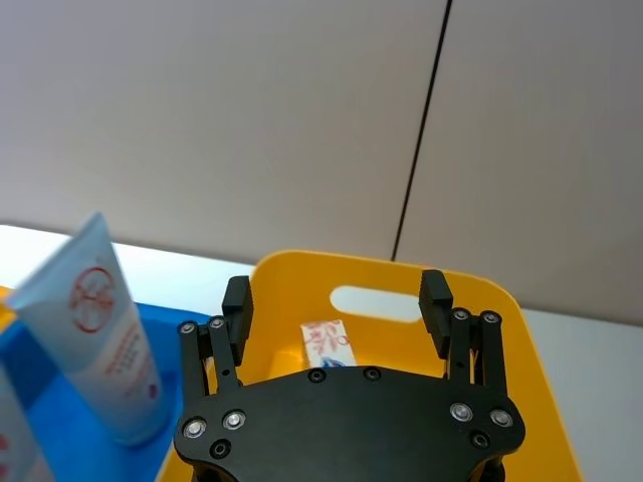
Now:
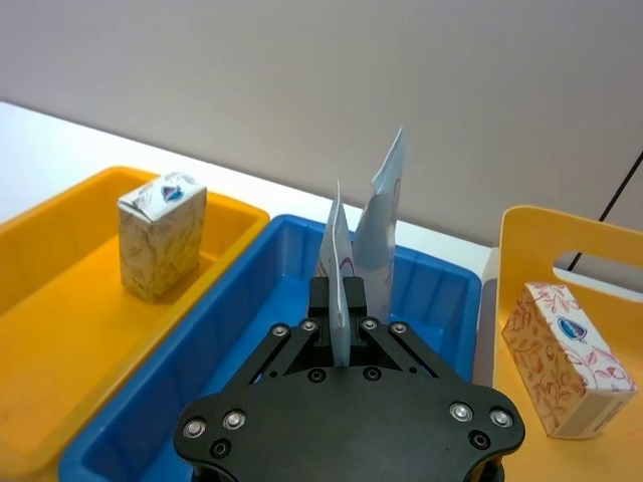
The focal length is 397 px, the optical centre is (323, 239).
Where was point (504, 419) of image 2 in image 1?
on the gripper
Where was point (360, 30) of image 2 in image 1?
[107, 76]
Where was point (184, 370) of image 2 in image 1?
out of view
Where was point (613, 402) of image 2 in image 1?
hidden
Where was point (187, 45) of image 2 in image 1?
out of view
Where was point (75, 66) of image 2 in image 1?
out of view
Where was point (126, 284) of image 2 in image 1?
out of view
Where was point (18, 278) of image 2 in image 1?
out of view
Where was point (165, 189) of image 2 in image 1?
out of view
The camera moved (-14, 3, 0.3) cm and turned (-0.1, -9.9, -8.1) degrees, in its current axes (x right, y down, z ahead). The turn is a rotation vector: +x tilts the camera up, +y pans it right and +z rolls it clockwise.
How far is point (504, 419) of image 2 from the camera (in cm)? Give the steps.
Same point in image 1: it moves with the camera, so can't triangulate
Estimated depth: about 10.2 cm
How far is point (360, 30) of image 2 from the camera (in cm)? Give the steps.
Same point in image 1: (107, 76)
Lens distortion: small
Corrected for the turn = (107, 76) rotated by (0.1, 9.9, 8.1) degrees = (211, 64)
Shift in x = 211 - 360 = -149 px
Pixels from centre = 211 - 323 = -112 px
Depth = (focal length * move right - pixels from centre * move ahead) / shift = (397 * (-14) - (-112) * 0.3) / (-149) = (-5558 - (-33.6)) / (-149) = -5524.4 / (-149) = 37.1 cm
